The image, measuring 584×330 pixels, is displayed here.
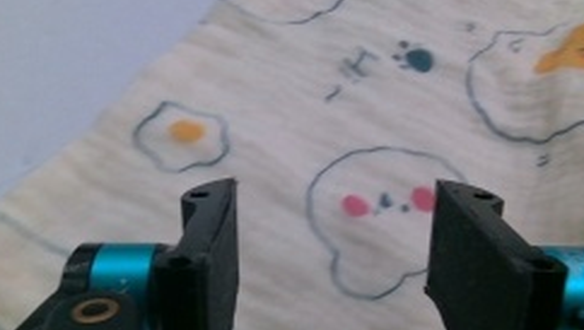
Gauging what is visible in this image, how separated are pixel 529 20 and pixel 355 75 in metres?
0.089

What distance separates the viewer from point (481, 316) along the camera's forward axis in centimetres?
8.1

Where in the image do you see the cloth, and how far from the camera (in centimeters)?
(520,63), 20.4 centimeters

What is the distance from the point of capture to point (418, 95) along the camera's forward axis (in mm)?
187

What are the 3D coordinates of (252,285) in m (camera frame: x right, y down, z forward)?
(-0.010, 0.031, 0.135)

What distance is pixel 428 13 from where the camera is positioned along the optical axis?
8.56 inches

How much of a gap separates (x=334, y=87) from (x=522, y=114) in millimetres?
68

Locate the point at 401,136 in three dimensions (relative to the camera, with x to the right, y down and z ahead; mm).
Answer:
(36, -9, 174)

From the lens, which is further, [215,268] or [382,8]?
[382,8]

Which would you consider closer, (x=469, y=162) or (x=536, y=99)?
(x=469, y=162)

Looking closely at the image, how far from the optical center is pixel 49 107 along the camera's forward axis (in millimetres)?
163

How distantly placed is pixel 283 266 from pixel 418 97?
0.274ft

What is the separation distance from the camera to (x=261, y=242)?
5.62 inches

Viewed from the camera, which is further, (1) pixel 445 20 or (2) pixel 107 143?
(1) pixel 445 20

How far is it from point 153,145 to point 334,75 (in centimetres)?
6.9

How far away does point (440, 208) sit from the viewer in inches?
3.99

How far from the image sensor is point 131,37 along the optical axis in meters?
0.188

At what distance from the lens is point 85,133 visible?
0.159 m
